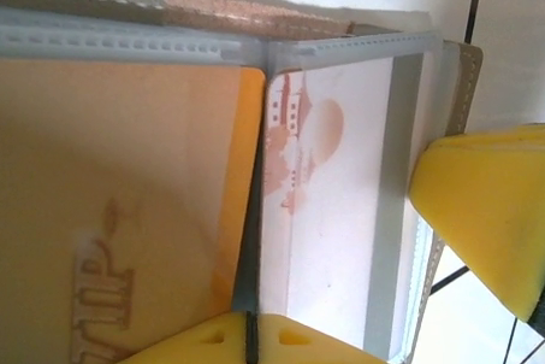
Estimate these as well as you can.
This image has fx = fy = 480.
An arm moving in from the image's left side grabs the first object it reaches horizontally. Which is it, the tan-yellow card at (43, 234) or the white card at (332, 186)? The tan-yellow card
Comparing closeness to the camera, which of these claims is a mistake: the white card at (332, 186) is nearer or the tan-yellow card at (43, 234) is nearer? The white card is nearer
In this frame rotated by 180 degrees, is the white card at (332, 186) to the left or right of the tan-yellow card at (43, 234)? Left
